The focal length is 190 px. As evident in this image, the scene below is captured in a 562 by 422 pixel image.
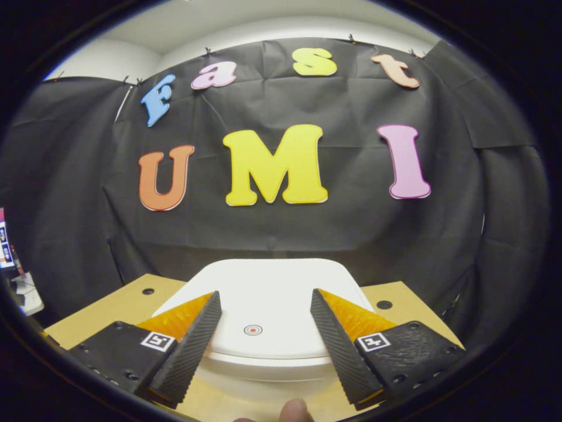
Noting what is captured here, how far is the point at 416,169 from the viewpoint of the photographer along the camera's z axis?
0.516 m

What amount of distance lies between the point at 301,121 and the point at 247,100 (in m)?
0.246

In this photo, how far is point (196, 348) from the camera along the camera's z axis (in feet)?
0.232

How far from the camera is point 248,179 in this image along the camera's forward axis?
641mm

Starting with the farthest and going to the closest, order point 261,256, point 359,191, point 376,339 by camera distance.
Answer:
point 261,256
point 359,191
point 376,339

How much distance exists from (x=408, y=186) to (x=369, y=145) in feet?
0.693

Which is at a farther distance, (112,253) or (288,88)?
(112,253)

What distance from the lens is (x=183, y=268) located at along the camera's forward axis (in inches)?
27.72

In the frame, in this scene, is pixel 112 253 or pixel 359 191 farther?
pixel 112 253

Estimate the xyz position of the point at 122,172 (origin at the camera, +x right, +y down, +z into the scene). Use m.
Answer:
(-0.810, -0.237, 0.687)

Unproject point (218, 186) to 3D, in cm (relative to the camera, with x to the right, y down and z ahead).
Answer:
(-22.9, -10.6, 66.0)

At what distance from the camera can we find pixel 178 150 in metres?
0.667

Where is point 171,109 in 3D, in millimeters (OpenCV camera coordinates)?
(-512, -562, 660)

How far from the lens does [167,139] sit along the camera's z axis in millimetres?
672

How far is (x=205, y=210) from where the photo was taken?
0.671 meters

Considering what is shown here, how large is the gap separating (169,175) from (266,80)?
2.031 feet

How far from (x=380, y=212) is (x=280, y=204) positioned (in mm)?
346

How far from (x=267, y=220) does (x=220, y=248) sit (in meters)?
0.220

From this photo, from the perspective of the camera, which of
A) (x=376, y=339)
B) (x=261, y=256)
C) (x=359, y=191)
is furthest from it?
(x=261, y=256)

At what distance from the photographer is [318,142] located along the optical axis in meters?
0.595

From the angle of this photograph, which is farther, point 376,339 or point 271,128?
point 271,128

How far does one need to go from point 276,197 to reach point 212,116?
0.467 m

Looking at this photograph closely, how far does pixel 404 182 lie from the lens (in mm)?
533
